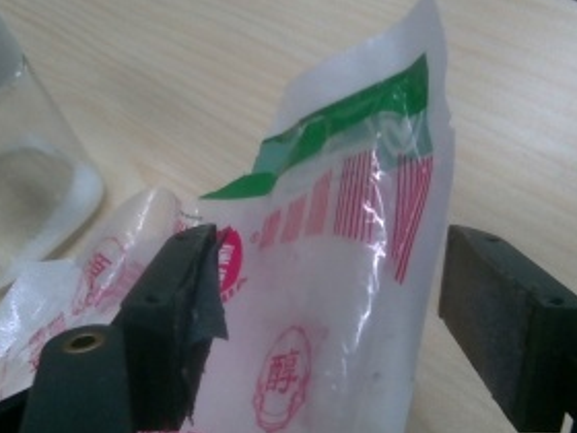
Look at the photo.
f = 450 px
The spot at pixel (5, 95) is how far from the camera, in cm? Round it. about 14 cm
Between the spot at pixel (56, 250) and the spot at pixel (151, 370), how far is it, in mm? about 131 mm
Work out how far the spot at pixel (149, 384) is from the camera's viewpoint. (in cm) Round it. about 7 cm
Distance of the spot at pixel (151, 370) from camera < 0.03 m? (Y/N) N
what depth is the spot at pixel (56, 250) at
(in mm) about 179 mm
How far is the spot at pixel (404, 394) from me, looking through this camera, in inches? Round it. about 4 in
